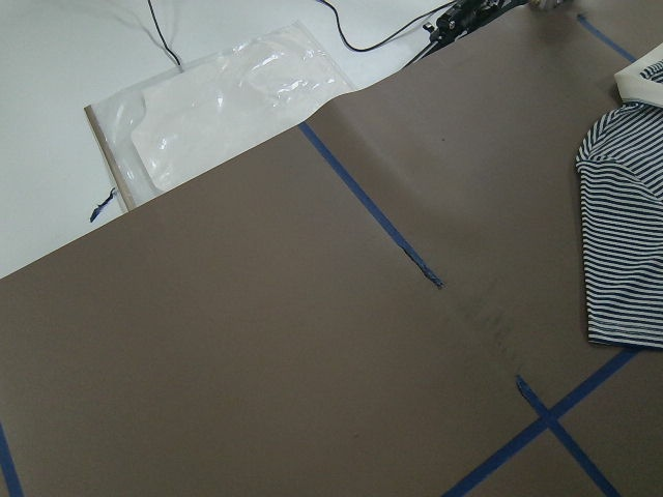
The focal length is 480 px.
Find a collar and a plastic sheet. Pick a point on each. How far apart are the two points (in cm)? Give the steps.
Collar: pixel (634, 87), depth ≈ 56.2 cm
Plastic sheet: pixel (176, 124), depth ≈ 70.6 cm
Offset across the image ≈ 58.2 cm
Depth offset = 70.6 - 56.2 = 14.4 cm
Total distance = √(offset across the image² + depth offset²) = √(58.2² + 14.4²) = 60.0 cm
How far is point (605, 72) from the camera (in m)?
0.594
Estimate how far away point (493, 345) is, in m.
0.441
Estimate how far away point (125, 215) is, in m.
0.517
